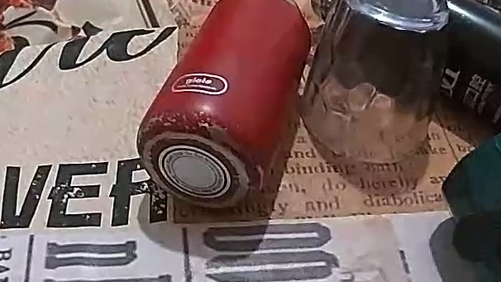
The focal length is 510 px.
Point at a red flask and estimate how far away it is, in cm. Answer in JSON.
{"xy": [209, 135], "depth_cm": 20.0}
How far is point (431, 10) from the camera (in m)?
0.221
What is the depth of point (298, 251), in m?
0.230
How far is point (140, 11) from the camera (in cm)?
50.7
